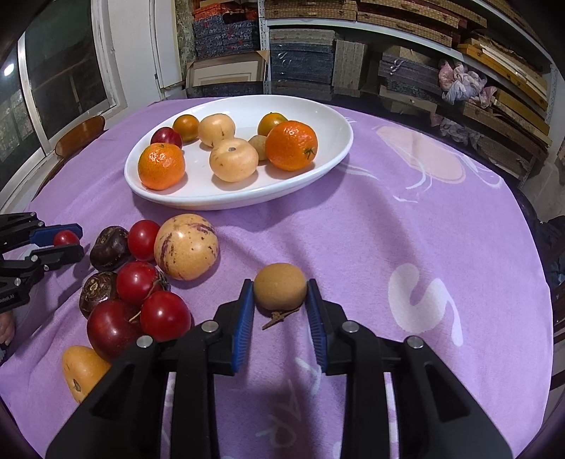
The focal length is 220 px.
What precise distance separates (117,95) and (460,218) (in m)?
1.70

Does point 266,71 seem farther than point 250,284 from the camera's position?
Yes

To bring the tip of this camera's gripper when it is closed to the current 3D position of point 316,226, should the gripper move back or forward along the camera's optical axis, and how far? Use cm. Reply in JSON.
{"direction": "forward", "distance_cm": 3.3}

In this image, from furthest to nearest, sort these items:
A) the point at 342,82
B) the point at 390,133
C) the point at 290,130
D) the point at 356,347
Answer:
the point at 342,82, the point at 390,133, the point at 290,130, the point at 356,347

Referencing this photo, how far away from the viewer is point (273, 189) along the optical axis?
5.70 inches

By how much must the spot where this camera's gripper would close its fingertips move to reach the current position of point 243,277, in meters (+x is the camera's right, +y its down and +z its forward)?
(-0.025, -0.008, 0.008)

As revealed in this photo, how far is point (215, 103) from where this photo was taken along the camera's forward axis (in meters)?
0.29

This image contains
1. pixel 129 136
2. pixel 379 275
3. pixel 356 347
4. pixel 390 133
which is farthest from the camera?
pixel 129 136

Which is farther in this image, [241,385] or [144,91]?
[144,91]

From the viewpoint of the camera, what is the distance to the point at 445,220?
0.552ft

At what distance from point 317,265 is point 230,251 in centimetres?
6.1

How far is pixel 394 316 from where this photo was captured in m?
0.12

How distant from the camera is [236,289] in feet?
0.44

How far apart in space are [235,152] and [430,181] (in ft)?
0.72

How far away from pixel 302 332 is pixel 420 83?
1.32m

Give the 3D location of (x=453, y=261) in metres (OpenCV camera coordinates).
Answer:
(0.145, 0.024, 0.138)

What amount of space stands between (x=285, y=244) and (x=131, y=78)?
1.57 m

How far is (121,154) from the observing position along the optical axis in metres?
0.28

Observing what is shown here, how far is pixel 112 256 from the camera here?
13.2 centimetres

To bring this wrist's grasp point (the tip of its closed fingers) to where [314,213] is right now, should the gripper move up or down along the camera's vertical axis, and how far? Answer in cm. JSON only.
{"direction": "up", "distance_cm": 5.2}

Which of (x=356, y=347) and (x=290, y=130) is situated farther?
(x=290, y=130)

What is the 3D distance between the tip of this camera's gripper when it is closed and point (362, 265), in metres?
0.06

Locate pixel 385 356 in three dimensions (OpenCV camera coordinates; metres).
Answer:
(0.038, 0.045, 0.063)

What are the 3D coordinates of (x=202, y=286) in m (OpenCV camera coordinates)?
(-0.052, 0.035, 0.135)

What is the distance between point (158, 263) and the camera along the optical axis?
123 mm

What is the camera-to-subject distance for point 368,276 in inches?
5.35

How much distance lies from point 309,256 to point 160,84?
166.9 cm
